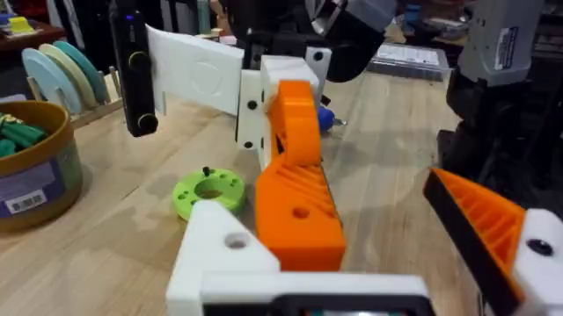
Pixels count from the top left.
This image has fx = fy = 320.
How far from the camera would you say point (305, 30) is? Report lengths in mm. Answer in JSON.
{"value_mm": 329}
Is point (320, 264) more in the foreground than point (99, 190)? Answer in JSON.
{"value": true}
What is the depth value of the empty mount @ (186, 198)? Report lengths in mm. Answer in JSON.
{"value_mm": 378}
Looking at this photo, is the green disc @ (208, 190) farther from the camera than point (530, 283)? Answer in JSON.
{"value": true}
Which one's further back, point (354, 82) or point (266, 202)? Answer in JSON.
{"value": "point (354, 82)"}
